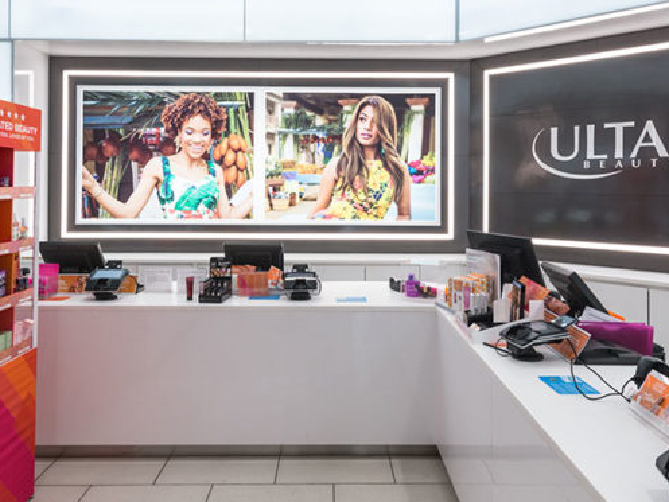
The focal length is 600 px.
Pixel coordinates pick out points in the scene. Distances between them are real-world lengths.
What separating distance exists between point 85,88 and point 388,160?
317 cm

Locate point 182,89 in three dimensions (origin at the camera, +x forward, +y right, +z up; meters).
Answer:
(5.97, -1.55, 1.66)

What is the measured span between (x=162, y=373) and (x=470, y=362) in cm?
194

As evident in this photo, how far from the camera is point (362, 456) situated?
3.93 m

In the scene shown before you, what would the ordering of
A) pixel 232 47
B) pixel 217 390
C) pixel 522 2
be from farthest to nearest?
1. pixel 232 47
2. pixel 522 2
3. pixel 217 390

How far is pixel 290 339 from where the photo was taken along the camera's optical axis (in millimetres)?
3801

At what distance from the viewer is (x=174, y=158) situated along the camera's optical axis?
6.09 meters

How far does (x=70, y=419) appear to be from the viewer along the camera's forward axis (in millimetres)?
3815

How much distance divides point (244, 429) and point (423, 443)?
3.63 ft

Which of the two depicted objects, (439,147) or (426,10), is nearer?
(426,10)

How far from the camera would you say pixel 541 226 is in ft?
18.6

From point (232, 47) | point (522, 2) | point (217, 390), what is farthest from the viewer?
point (232, 47)

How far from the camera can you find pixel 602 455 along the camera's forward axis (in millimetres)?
1679

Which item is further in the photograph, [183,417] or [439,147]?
[439,147]

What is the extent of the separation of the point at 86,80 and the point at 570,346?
5329mm

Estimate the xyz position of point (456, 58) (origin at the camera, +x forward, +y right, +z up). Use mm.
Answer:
(5925, 1244, 1966)

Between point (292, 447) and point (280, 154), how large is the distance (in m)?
3.12

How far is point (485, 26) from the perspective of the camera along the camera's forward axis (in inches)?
197

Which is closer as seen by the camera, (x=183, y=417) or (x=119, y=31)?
(x=183, y=417)

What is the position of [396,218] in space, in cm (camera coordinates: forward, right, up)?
(622, 64, 35)

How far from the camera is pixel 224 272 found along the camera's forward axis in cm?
400

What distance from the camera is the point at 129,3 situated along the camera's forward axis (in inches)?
202

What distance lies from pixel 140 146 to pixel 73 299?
2.60 metres
